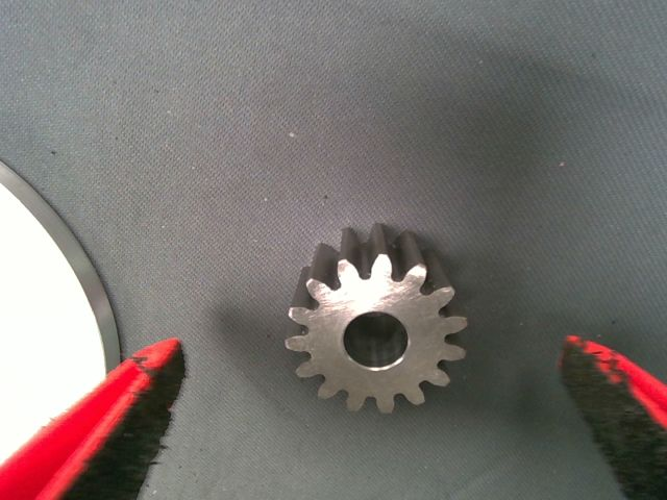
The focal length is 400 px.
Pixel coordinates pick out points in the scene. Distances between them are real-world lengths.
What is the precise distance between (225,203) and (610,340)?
0.381ft

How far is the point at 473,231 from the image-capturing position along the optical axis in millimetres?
106

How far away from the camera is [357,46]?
0.092 metres

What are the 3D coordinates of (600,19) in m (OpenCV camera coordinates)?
(0.058, -0.050, 0.089)

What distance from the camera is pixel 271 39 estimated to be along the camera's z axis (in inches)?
3.64

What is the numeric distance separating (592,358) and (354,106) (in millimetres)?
77

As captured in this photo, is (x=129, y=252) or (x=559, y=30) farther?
(x=129, y=252)

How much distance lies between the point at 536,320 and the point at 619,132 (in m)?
0.053

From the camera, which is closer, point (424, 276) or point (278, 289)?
point (424, 276)

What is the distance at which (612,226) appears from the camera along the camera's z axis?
104mm

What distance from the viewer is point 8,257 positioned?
0.104 metres

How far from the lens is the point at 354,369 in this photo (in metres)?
0.095

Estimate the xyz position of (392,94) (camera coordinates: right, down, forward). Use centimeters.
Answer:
(1.3, -3.6, 9.5)

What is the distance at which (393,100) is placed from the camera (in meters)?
0.096

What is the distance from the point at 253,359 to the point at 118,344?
0.135 ft

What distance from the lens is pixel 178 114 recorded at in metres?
0.098

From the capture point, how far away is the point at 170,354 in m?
0.086

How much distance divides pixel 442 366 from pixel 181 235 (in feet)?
0.250

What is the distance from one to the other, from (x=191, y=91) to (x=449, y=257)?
7.8 cm

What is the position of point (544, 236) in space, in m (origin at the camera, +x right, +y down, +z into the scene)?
(0.054, -0.002, 0.106)

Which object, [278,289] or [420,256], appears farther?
[278,289]
